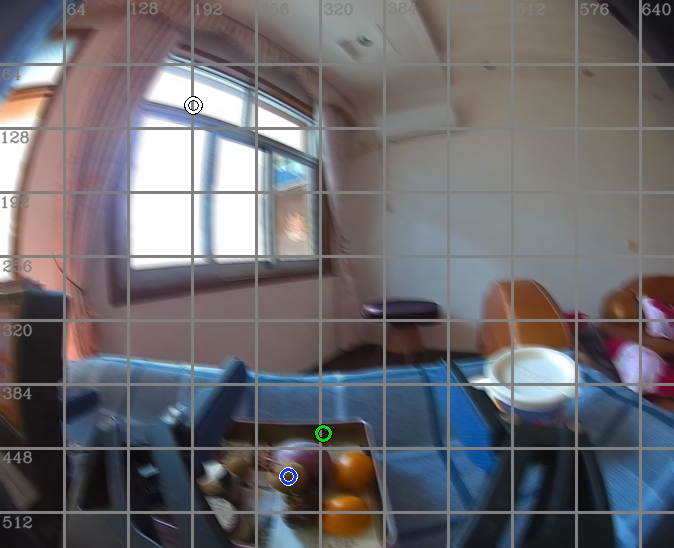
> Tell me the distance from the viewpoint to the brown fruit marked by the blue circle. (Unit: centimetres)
14.7
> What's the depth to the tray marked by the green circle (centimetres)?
23.2
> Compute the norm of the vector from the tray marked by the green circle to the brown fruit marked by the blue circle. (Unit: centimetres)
8.8
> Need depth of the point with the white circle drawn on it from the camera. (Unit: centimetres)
115.1
